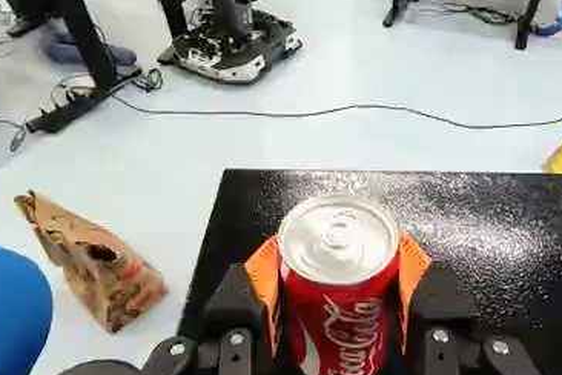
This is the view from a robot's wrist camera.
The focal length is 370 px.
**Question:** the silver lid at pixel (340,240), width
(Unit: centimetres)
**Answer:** 5.6 centimetres wide.

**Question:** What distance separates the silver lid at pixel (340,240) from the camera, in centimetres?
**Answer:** Approximately 17.2 centimetres.

